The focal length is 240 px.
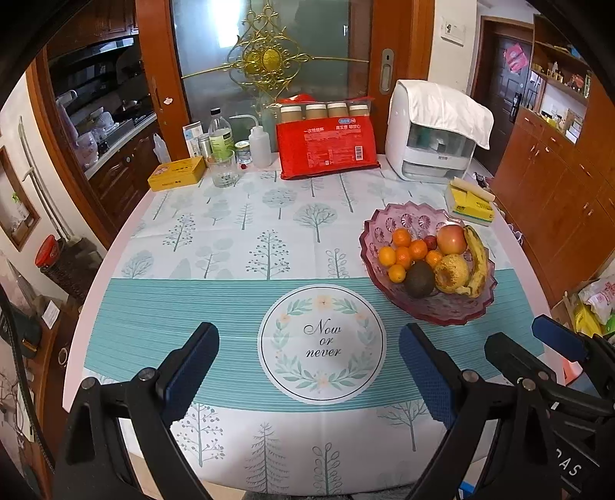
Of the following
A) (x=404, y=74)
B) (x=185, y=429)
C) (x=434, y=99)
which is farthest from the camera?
(x=404, y=74)

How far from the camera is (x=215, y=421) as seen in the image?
0.893 feet

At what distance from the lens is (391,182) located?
0.62 meters

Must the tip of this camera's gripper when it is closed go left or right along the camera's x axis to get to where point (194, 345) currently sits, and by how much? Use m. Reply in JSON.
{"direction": "left", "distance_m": 0.048}

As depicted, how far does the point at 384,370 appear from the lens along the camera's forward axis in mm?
321

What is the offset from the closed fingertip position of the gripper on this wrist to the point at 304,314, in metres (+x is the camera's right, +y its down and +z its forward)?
(-0.002, 0.055, 0.255)

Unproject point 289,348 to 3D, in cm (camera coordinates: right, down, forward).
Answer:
(-2.6, 13.6, 34.9)

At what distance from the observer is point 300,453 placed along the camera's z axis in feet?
0.81

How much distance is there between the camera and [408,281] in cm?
37.2

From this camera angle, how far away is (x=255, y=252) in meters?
0.47

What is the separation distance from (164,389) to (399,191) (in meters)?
0.66

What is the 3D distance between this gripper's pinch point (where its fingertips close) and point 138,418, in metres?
0.10

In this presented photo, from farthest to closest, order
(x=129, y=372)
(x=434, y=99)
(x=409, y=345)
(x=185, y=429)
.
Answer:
(x=434, y=99)
(x=129, y=372)
(x=185, y=429)
(x=409, y=345)

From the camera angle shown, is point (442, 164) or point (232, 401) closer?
point (232, 401)

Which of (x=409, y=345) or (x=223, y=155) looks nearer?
(x=409, y=345)

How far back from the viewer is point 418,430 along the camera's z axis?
255 mm

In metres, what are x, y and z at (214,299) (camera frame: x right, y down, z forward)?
(-0.167, 0.071, 0.402)

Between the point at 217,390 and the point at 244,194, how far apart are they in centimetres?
47.4

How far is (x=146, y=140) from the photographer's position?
136.7 centimetres

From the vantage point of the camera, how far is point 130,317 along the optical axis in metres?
0.37

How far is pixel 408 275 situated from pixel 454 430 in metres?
0.36

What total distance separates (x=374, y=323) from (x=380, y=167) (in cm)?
51.4

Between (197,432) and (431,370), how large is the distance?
1.151 ft

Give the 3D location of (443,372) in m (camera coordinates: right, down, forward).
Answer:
(0.051, 0.042, 0.070)

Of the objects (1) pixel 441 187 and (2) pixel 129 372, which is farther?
(1) pixel 441 187

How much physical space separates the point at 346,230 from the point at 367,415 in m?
0.36

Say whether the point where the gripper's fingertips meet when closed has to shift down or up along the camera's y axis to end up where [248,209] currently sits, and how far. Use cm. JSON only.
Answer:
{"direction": "up", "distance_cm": 15.8}
